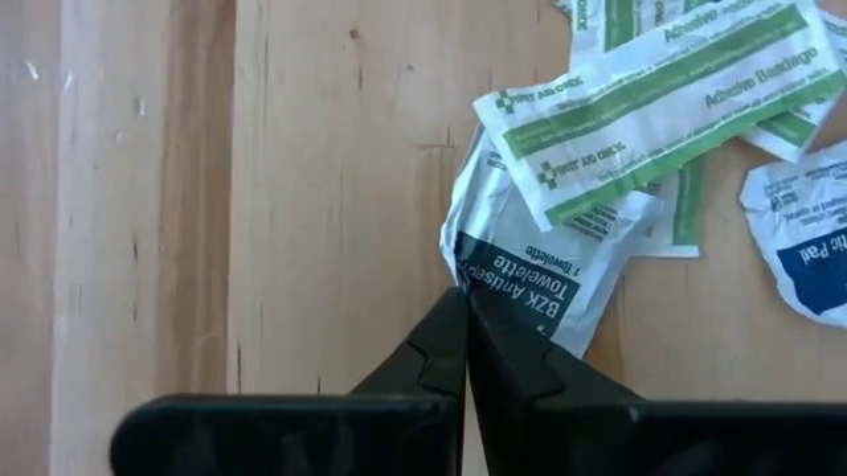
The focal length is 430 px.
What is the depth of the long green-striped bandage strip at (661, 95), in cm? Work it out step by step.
Physical size ≈ 2.9 cm
Opposite edges: (636, 37), (690, 159)
Apparent size = √((690 − 636)² + (159 − 37)²) = 133 px
Depth = focal length × physical size ÷ apparent size = 430 × 2.9 ÷ 133 = 9.4 cm
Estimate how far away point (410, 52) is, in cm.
9.2
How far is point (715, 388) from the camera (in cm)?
9.7
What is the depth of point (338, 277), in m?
0.095
